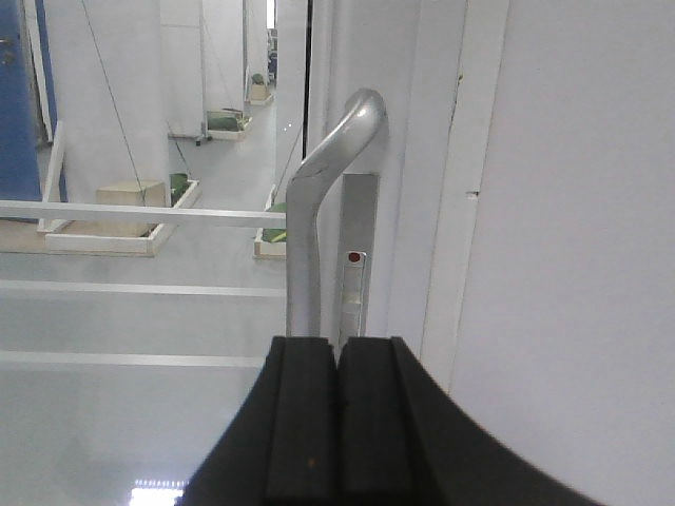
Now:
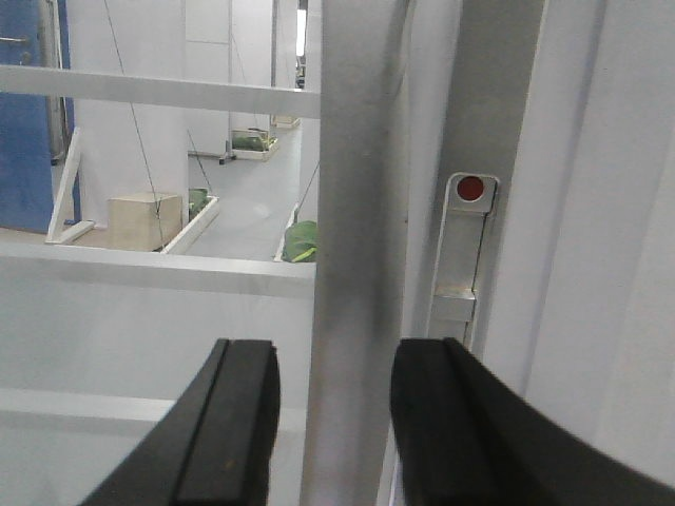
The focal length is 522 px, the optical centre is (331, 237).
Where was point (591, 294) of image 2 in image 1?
[411, 300]
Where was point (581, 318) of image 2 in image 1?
[408, 312]
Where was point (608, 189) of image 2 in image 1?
[413, 251]
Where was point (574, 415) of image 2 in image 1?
hidden
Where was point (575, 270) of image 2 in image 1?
[402, 289]
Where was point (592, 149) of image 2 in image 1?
[404, 233]
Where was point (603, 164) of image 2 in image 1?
[410, 240]
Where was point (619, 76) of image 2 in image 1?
[412, 202]
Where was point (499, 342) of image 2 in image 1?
[370, 324]
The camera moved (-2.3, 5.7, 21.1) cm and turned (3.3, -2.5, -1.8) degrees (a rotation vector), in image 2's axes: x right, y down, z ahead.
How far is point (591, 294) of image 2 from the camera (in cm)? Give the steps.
Match in image 1: (411, 300)
Lens distortion: small
With the camera's turn undone = (411, 300) rotated by (-3.3, 2.5, 1.8) degrees = (433, 334)
Disparity in x = 433 − 591 = -158 px
Pixels from centre = 433 − 331 = 102 px
Depth = (focal length × move right − pixels from centre × move ahead) / disparity = (522 × (-2.3) − 102 × 21.1) / (-158) = (-1200.6 − 2152.2) / (-158) = -3352.8 / (-158) = 21.2 cm
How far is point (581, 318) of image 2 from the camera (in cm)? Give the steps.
Match in image 1: (408, 312)
Lens distortion: small
With the camera's turn undone = (408, 312) rotated by (-3.3, 2.5, 1.8) degrees = (429, 346)
Disparity in x = 429 − 581 = -152 px
Pixels from centre = 429 − 331 = 98 px
Depth = (focal length × move right − pixels from centre × move ahead) / disparity = (522 × (-2.3) − 98 × 21.1) / (-152) = (-1200.6 − 2067.8) / (-152) = -3268.4 / (-152) = 21.5 cm
